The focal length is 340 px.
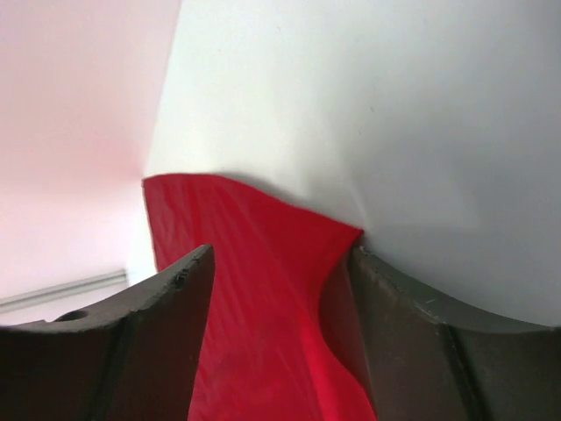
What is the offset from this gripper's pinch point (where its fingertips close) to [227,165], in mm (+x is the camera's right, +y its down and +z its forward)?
(-40, -50, 103)

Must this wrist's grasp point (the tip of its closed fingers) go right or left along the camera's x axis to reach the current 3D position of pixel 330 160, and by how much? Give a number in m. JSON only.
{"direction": "right", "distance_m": 0.023}

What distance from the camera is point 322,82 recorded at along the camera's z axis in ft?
0.507

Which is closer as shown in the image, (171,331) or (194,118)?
(171,331)

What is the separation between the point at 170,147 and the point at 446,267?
0.315 m

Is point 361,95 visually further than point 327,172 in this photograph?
No

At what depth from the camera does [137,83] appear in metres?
0.332

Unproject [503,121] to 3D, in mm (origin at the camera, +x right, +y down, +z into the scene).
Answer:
(62, -25, 94)

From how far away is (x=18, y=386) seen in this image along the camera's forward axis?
0.150ft

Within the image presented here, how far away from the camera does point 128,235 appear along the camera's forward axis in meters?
0.683

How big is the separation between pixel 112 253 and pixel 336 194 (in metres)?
0.718

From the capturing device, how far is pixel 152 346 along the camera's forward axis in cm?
8.1

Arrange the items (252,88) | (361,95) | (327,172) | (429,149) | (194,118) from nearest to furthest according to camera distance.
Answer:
1. (429,149)
2. (361,95)
3. (327,172)
4. (252,88)
5. (194,118)

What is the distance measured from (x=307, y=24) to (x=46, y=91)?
26.7cm

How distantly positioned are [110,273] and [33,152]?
1.925 feet

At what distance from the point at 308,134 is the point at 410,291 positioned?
0.100 m

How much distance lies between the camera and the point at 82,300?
0.900 metres

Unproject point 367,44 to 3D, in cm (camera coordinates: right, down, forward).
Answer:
(3.2, -6.3, 13.0)

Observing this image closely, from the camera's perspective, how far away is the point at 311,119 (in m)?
0.165

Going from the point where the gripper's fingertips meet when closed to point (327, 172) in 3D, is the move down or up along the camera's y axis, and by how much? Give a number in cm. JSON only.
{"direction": "up", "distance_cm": 3.5}

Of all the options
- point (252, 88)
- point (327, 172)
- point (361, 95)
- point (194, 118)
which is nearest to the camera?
point (361, 95)

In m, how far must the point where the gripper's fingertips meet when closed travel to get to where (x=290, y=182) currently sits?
0.050

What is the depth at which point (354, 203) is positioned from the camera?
14.9 centimetres

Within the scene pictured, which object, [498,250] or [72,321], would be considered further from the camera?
[498,250]

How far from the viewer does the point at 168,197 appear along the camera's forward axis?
394mm

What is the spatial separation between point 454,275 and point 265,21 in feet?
0.518

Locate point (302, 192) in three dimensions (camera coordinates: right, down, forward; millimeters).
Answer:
(10, -9, 180)
